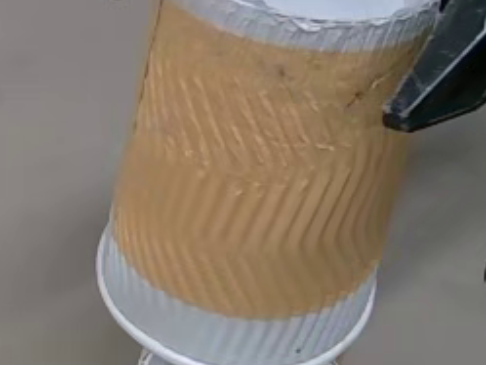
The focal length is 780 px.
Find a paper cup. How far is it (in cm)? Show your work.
Location: (244, 239)
Edges: (135, 115), (400, 170)
Size in pixels = sqrt((400 - 135)**2 + (170 - 115)**2) = 271 px
Real size ~ 5.2 cm
Distance from the camera = focal length * real size / size in pixels = 780 * 5.2 / 271 = 15.0 cm
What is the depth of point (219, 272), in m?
0.157
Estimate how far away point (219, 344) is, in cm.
16.6
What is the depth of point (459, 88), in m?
0.118
